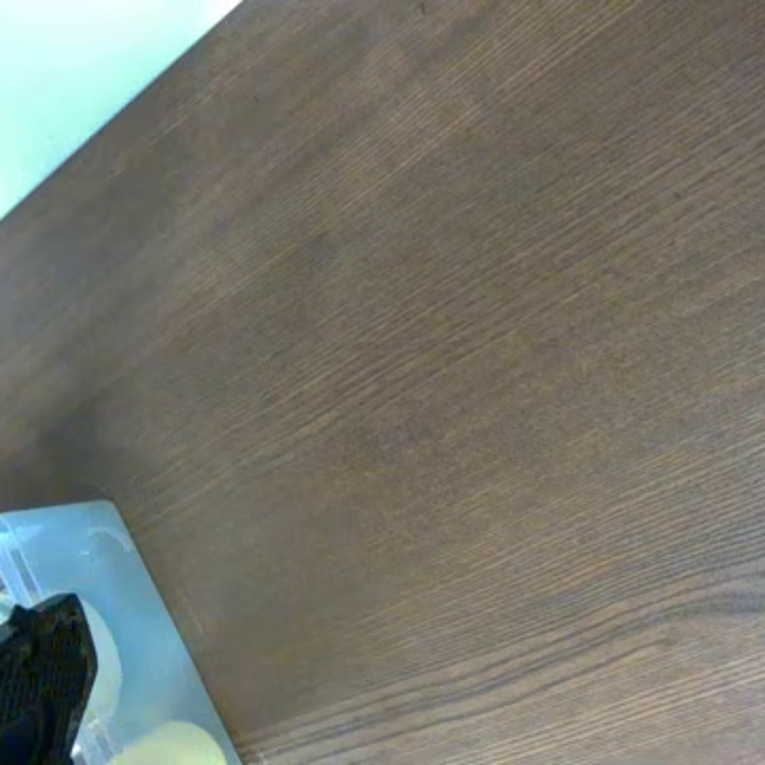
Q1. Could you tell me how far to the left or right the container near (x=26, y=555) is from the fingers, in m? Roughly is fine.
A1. Left by 0.21 m.

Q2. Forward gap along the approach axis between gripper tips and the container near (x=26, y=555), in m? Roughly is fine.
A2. ~0.22 m.

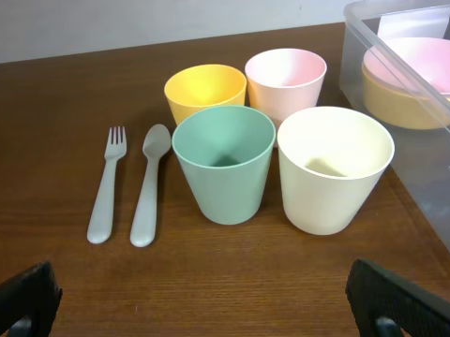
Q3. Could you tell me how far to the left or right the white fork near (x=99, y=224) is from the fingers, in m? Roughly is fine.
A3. Left by 0.10 m.

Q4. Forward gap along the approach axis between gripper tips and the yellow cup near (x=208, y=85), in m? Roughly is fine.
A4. ~0.25 m.

